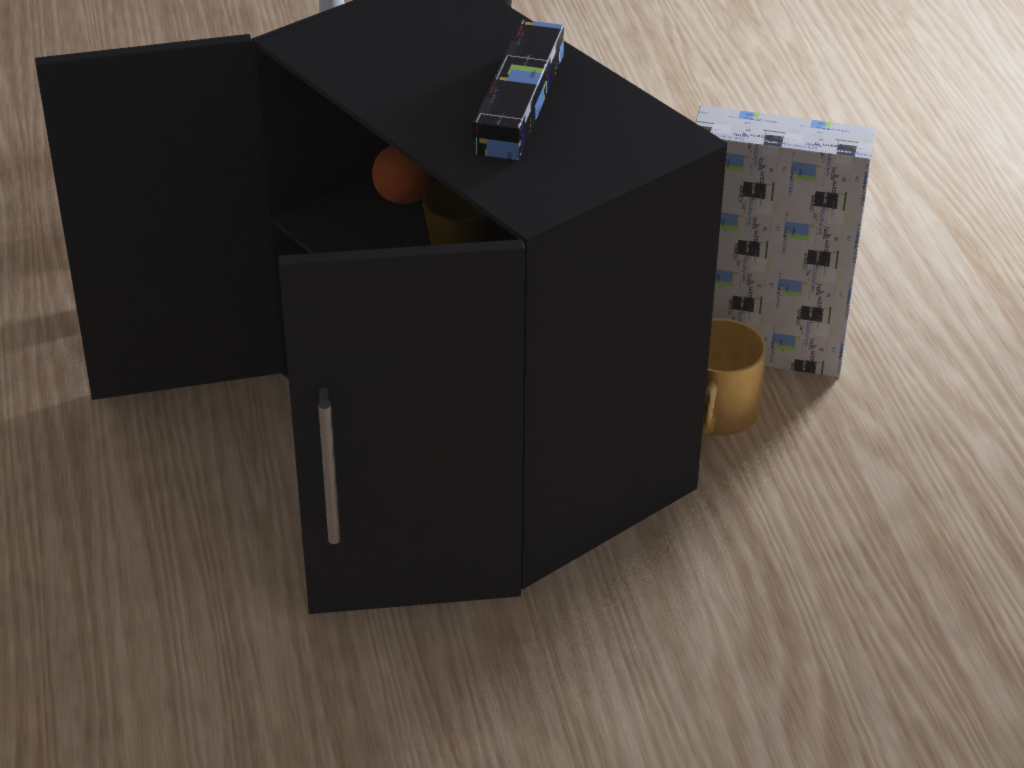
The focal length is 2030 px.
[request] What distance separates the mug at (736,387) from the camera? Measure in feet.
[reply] ~6.8 feet
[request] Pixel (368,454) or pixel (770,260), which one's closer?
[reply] pixel (368,454)
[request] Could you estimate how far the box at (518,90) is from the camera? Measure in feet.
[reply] ~5.9 feet
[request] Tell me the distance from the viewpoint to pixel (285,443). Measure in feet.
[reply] ~6.9 feet
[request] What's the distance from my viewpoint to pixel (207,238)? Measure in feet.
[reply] ~6.8 feet
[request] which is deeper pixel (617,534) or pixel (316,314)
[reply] pixel (617,534)
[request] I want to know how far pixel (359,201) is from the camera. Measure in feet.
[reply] ~6.8 feet
